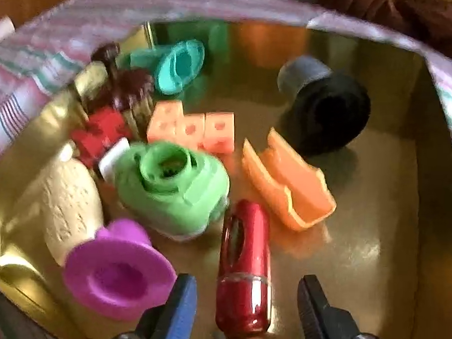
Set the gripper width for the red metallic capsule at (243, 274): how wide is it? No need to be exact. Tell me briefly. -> Maybe 24 millimetres.
